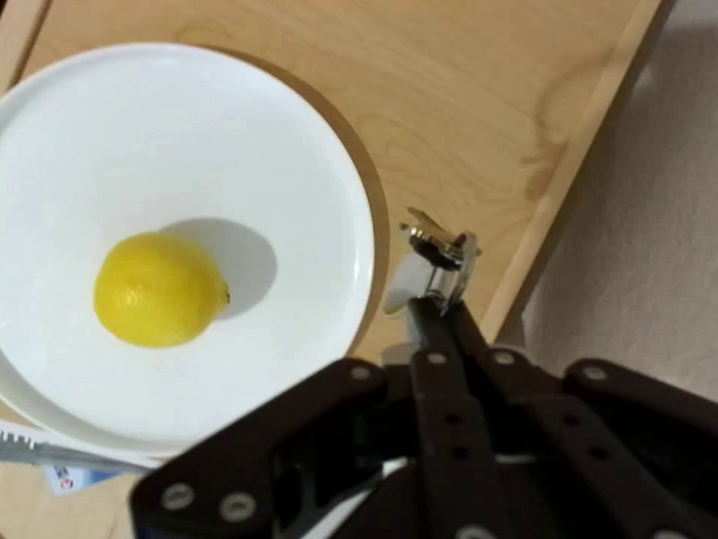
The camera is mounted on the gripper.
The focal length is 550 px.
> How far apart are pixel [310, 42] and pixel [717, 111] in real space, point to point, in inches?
11.2 inches or so.
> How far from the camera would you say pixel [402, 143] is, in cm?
Approximately 38.9 centimetres.
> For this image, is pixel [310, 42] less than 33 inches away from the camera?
yes
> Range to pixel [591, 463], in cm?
Around 8.7 centimetres.
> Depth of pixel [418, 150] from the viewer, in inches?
About 15.5 inches.
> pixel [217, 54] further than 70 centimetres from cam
no
